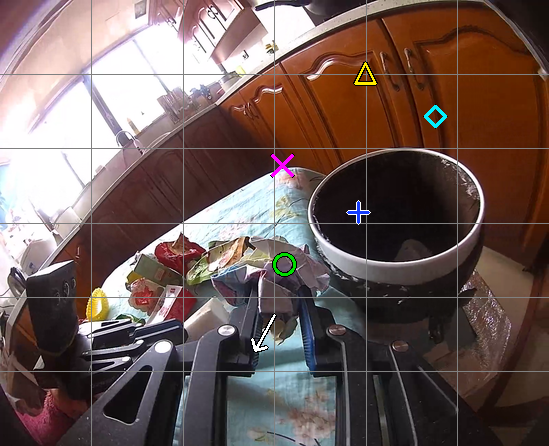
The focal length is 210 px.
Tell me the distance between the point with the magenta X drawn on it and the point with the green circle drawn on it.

The point with the magenta X drawn on it and the point with the green circle drawn on it are 1267 millimeters apart.

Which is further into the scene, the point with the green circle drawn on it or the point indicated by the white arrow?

Of the two, the point with the green circle drawn on it and the point indicated by the white arrow, the farther is the point with the green circle drawn on it.

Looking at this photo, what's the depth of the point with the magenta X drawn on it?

The point with the magenta X drawn on it appears at a camera distance of 1297 millimeters.

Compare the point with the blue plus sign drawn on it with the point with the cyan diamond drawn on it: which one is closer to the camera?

Of the point with the blue plus sign drawn on it and the point with the cyan diamond drawn on it, the lower depth value goes to the point with the blue plus sign drawn on it.

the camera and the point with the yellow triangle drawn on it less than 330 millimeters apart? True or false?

false

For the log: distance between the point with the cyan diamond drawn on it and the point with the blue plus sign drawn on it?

Measured in 3D, the distance from the point with the cyan diamond drawn on it to the point with the blue plus sign drawn on it is 395 millimeters.

